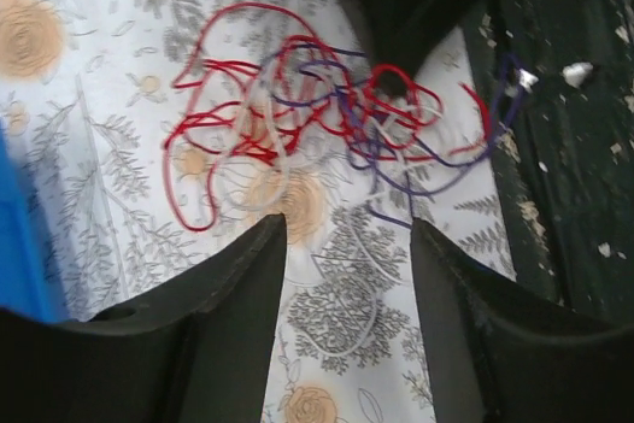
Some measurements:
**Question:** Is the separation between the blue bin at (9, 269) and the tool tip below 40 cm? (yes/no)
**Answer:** Yes.

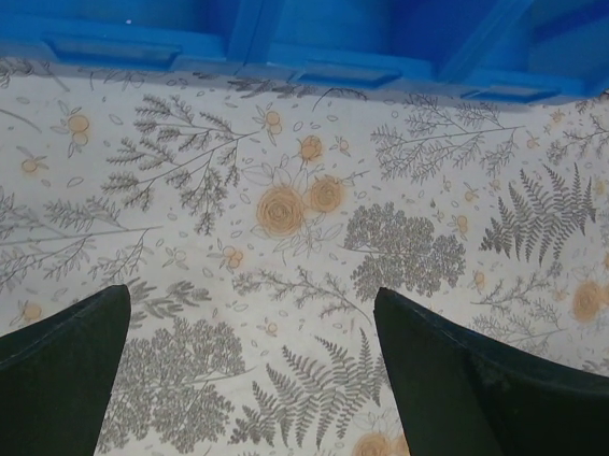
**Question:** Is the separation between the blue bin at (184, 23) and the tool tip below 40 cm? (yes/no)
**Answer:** Yes.

